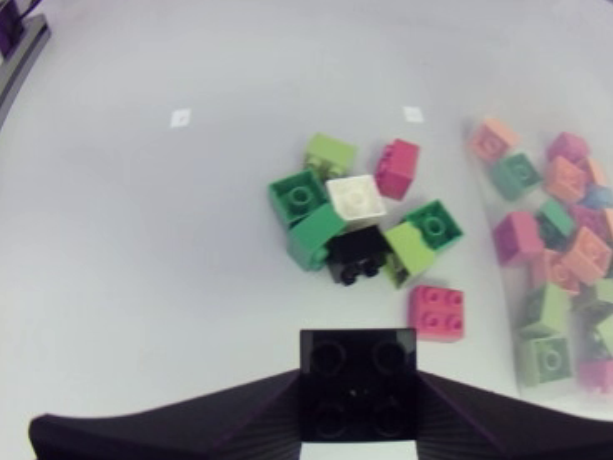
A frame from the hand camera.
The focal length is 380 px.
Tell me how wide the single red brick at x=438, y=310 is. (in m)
0.036 m
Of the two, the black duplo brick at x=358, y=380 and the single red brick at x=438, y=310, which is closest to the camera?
the black duplo brick
